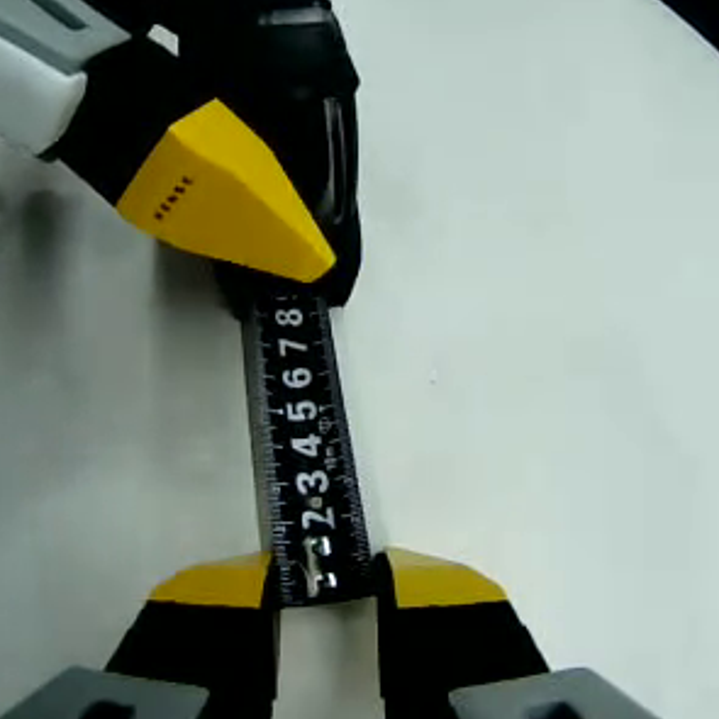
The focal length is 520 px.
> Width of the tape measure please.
0.9 inches
